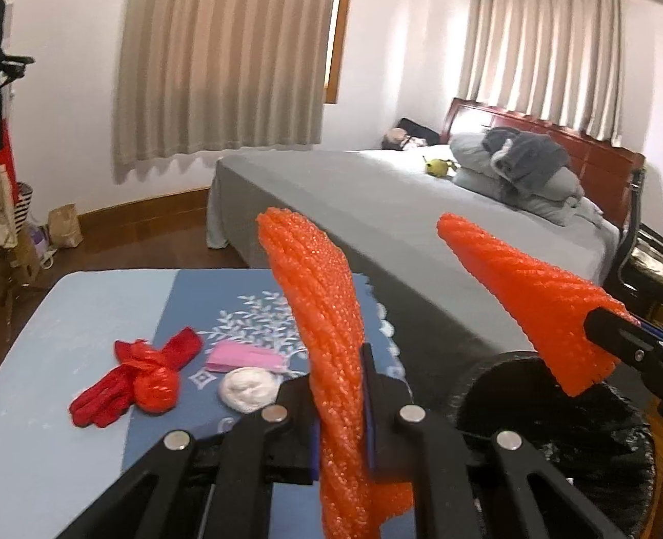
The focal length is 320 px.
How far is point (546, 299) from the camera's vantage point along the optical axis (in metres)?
0.138

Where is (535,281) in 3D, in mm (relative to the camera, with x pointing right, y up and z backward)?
(109, -6, -143)

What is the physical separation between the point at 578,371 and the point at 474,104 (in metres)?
2.907

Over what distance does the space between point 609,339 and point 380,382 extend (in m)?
0.121

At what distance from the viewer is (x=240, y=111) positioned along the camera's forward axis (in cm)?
189.0

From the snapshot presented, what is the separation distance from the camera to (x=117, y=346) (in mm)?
325

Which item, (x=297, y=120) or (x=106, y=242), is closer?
(x=106, y=242)

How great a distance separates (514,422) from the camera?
14.21 inches

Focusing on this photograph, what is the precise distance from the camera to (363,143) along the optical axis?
9.206 ft

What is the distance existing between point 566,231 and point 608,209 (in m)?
0.960

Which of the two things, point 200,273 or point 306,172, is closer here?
point 200,273

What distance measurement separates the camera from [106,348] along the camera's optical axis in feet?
1.089

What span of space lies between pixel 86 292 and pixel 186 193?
5.899ft

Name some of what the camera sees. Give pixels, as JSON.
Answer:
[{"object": "black-lined bin", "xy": [612, 434]}, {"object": "tabletop", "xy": [22, 378]}, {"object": "orange foam net", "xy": [335, 352]}]

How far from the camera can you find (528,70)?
178.3 cm

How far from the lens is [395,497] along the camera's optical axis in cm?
7.8

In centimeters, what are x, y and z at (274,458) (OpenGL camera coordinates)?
(-1.4, -4.6, -6.6)

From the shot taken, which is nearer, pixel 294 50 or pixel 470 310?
pixel 470 310
